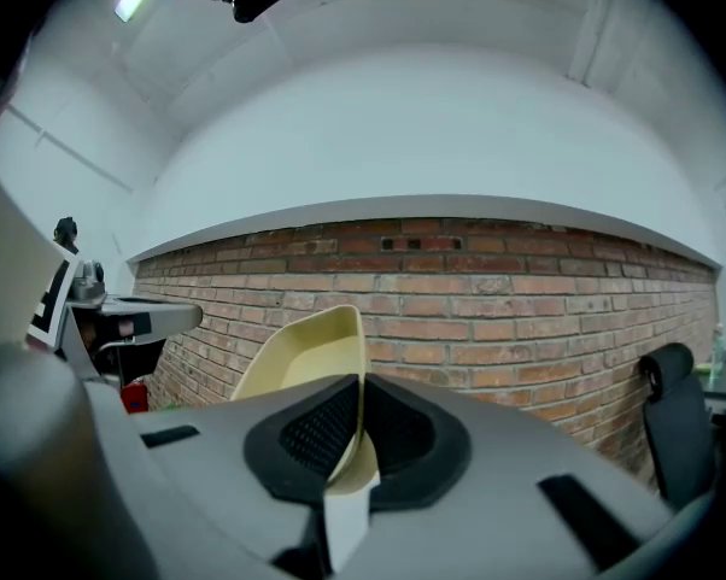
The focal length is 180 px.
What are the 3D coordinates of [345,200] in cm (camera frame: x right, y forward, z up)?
(-4.0, 39.3, 20.6)

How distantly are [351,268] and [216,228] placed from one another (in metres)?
0.510

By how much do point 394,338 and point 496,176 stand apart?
454 mm

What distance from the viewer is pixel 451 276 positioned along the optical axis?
1.426 feet

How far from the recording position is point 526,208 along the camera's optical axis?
0.321m

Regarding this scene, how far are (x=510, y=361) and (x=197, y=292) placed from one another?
45.40 inches

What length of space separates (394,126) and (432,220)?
0.974 feet

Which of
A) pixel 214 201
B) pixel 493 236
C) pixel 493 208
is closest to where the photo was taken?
pixel 493 208

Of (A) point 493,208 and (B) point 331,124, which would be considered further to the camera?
(B) point 331,124

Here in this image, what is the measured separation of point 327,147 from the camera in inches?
17.31

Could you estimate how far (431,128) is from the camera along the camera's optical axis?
1.250 ft

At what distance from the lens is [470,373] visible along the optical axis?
0.376 metres

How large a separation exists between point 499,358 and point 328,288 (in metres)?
0.479

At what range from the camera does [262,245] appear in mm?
602

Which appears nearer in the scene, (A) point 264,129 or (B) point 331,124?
(B) point 331,124

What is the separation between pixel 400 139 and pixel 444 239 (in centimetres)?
29.4

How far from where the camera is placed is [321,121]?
481 mm

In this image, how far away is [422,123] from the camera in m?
0.390

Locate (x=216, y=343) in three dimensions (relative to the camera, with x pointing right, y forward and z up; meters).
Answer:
(-0.549, 0.564, -0.202)

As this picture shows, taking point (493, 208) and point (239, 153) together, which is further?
point (239, 153)

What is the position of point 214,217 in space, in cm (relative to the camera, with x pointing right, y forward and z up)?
(-52.2, 50.7, 25.1)

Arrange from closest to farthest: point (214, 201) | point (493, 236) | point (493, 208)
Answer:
1. point (493, 208)
2. point (493, 236)
3. point (214, 201)

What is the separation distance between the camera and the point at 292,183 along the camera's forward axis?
43.7 cm
